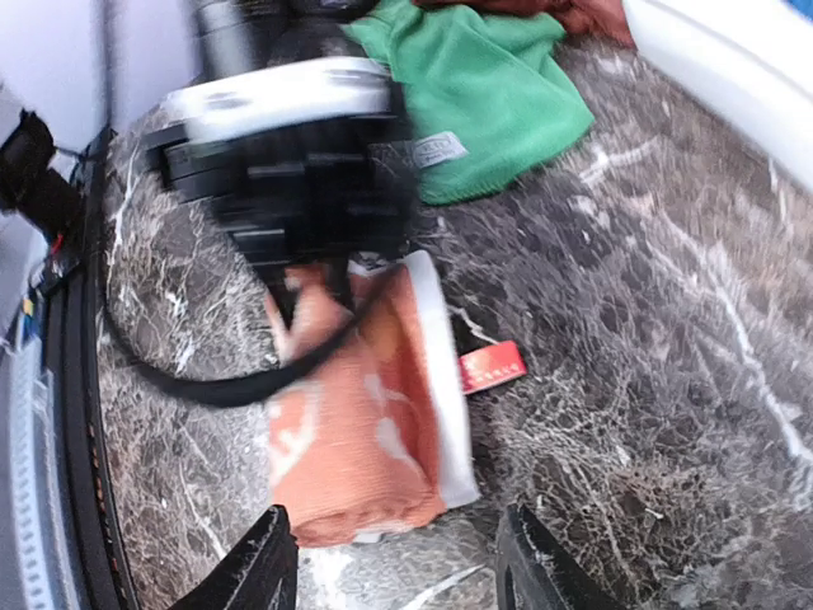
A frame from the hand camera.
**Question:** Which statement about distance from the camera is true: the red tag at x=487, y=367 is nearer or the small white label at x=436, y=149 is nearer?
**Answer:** The red tag is nearer.

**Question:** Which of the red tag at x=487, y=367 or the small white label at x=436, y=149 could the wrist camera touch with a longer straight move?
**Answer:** The small white label.

